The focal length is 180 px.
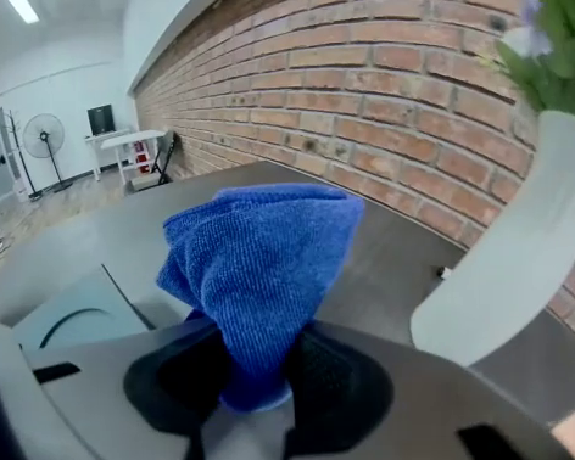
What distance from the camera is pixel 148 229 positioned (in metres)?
0.262

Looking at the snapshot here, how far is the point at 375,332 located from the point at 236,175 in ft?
1.547

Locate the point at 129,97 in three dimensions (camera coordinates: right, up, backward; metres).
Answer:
(-2.852, 2.526, -2.220)

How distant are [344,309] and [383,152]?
1.159ft

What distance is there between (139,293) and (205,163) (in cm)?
100.7

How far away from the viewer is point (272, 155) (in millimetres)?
610

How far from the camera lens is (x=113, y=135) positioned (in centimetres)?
211.8

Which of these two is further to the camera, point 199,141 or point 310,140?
point 199,141

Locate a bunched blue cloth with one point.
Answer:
(256,262)

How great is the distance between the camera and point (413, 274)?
25.1 centimetres

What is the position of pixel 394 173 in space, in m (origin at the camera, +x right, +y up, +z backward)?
(0.241, 0.124, -0.384)

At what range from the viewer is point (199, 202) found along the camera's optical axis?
35.1 cm

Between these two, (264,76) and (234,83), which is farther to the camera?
(234,83)

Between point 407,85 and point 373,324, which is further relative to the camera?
point 407,85

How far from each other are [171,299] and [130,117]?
4.243m

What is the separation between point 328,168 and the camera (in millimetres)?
492

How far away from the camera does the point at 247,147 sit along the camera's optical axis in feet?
2.243

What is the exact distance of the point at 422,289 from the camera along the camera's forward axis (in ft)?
0.751
